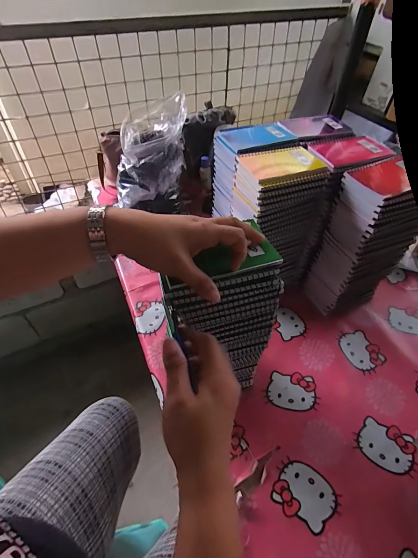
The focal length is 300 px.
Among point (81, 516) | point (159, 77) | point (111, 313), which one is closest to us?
point (81, 516)

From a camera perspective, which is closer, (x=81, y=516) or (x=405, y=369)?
(x=81, y=516)

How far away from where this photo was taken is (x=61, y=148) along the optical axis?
882 mm

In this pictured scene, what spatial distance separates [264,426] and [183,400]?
292 millimetres

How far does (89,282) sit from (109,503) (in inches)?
32.17

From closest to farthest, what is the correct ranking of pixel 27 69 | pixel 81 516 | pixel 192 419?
pixel 192 419 < pixel 81 516 < pixel 27 69

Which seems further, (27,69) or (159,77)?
(159,77)

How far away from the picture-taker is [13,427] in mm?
1163

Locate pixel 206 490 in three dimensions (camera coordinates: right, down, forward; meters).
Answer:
(-0.002, 0.169, 0.237)

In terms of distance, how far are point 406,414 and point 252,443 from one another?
0.881ft

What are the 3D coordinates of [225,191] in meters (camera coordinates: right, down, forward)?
(0.035, -0.189, 0.639)

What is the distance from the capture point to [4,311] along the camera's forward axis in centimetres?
107.4

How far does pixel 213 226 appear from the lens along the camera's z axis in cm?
30.0

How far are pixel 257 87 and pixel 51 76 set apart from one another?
0.652 m

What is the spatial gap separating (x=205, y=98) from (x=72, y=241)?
903 millimetres

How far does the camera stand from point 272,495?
16.67 inches

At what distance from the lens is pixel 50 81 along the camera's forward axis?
76.7 centimetres

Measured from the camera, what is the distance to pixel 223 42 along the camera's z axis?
0.888 metres

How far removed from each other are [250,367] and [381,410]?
242 mm

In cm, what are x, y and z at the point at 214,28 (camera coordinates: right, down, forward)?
(1.6, -72.2, 85.4)

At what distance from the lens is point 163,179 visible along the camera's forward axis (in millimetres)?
742

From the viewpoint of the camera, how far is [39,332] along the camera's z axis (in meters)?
1.198
